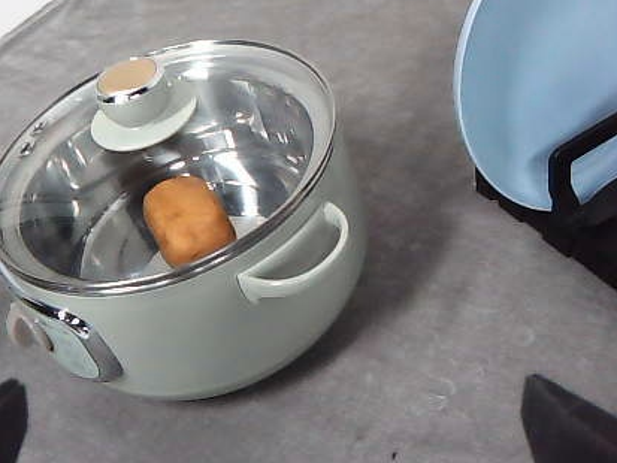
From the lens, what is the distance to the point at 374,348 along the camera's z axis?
462mm

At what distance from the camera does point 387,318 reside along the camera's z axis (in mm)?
478

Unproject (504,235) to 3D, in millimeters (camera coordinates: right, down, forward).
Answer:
(145, 3, 509)

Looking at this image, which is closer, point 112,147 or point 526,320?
point 112,147

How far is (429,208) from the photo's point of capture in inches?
21.37

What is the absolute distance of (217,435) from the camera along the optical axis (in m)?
0.44

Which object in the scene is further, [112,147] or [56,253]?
[56,253]

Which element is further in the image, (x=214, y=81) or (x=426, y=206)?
(x=426, y=206)

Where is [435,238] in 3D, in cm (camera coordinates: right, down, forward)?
(9.7, 0.5, 52.0)

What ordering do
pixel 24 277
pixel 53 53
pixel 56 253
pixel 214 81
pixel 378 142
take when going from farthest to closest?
pixel 53 53 → pixel 378 142 → pixel 214 81 → pixel 56 253 → pixel 24 277

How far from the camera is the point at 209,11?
0.85 m

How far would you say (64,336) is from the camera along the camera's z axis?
40.0 cm

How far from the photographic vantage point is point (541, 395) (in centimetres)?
10.5

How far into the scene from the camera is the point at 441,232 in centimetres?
52.3

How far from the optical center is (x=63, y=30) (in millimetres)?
903

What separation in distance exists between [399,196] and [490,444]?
223 millimetres

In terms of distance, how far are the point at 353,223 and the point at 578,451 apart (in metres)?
0.34

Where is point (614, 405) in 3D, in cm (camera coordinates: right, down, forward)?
(17.8, 10.1, 40.4)

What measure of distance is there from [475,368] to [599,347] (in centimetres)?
7.6

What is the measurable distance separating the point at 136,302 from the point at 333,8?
0.53 m

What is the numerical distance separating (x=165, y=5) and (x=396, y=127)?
17.09 inches

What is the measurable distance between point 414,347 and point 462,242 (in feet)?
0.32

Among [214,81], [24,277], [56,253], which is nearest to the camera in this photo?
[24,277]
